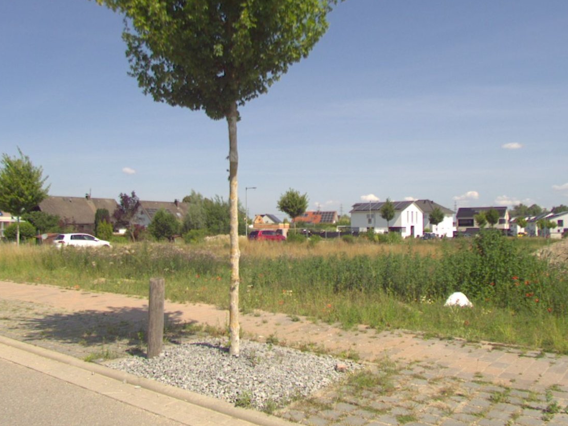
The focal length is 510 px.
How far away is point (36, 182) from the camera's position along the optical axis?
1274 inches

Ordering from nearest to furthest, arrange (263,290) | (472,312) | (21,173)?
(472,312), (263,290), (21,173)

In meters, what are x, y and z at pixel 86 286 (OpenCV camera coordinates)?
(-5.08, 1.83, 12.83)

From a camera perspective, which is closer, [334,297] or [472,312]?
[472,312]

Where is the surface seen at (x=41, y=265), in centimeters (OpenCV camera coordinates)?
(-906, 191, 1856)

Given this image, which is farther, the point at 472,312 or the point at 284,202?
the point at 284,202

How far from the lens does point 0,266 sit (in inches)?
660

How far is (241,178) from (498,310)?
4827 millimetres

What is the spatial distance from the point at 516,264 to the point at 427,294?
67.4 inches

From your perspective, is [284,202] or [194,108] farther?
[284,202]

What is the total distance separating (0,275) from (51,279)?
2.46m

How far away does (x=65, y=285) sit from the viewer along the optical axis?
13141 mm

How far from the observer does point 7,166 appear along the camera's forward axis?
31886 mm

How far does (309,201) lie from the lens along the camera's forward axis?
54913mm

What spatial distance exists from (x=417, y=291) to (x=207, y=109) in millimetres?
5461

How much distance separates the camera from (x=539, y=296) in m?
8.90

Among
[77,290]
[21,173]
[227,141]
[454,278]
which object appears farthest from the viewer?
[21,173]

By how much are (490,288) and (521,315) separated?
59 centimetres

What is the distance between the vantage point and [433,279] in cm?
935

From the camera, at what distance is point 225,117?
5.35 metres

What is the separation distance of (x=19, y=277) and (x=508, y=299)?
1339cm

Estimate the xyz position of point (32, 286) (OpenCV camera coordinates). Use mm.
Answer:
(-6716, 1899, 13236)

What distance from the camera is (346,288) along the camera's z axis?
380 inches
